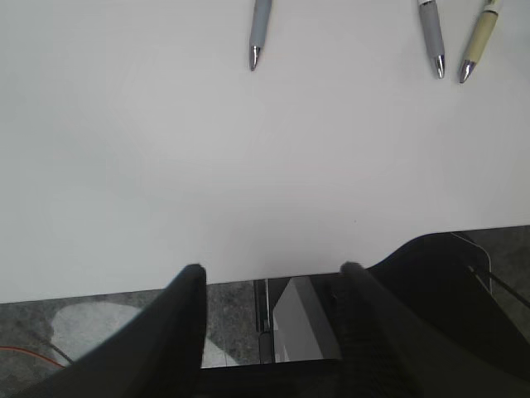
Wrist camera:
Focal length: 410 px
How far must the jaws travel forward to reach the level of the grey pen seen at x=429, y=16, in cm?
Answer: 22.7 cm
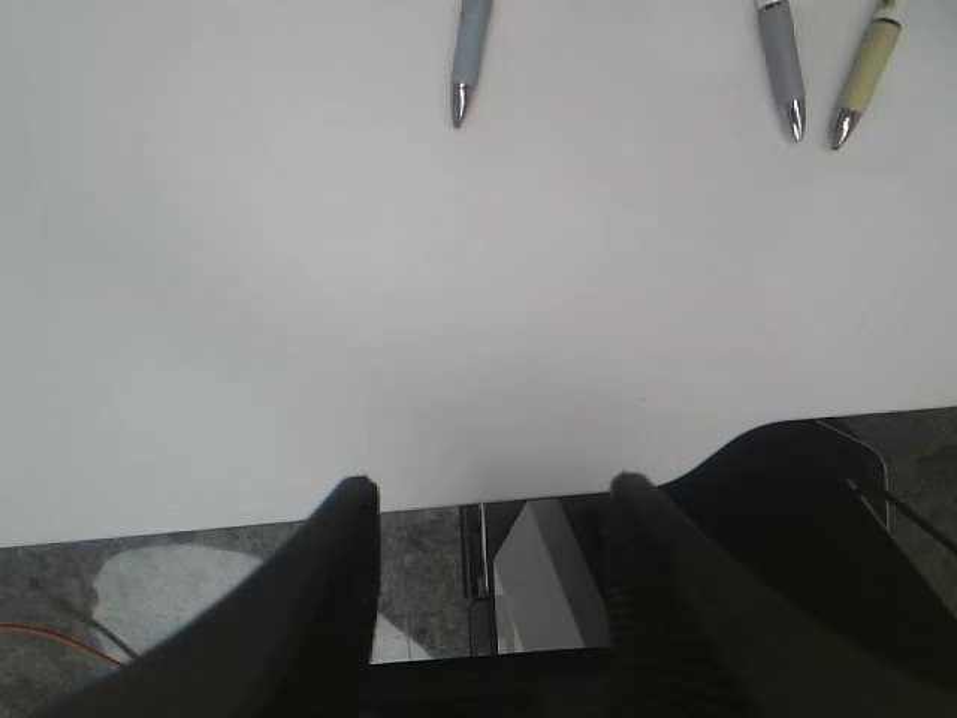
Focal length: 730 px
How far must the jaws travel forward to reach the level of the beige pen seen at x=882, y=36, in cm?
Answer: 22.9 cm
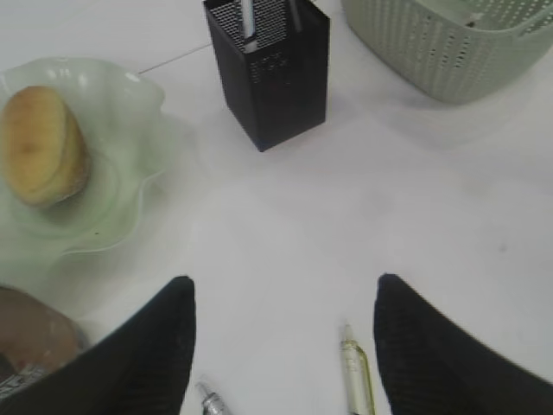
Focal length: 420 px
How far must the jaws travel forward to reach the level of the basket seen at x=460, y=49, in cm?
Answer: 25.3 cm
